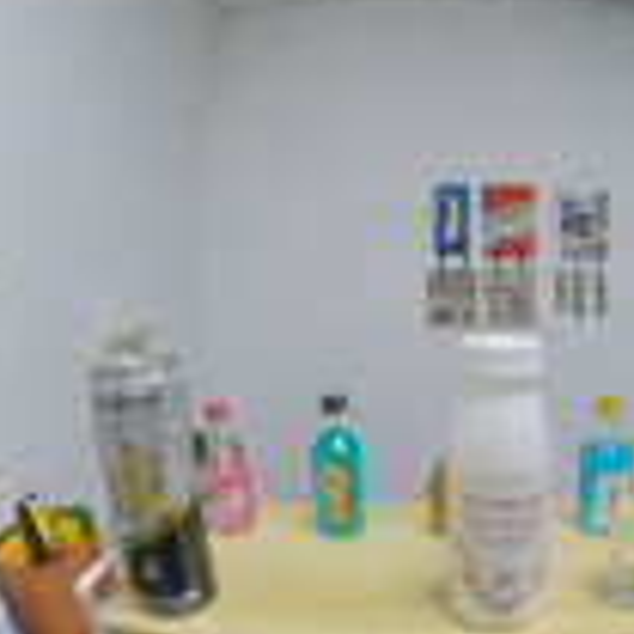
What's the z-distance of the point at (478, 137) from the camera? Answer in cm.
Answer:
196.1
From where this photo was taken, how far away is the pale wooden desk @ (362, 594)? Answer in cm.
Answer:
28.0
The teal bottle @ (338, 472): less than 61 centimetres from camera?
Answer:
yes
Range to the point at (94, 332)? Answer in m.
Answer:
1.477
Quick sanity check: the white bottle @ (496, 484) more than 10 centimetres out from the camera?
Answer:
yes
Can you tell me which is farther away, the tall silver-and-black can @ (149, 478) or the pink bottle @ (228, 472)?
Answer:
pink bottle
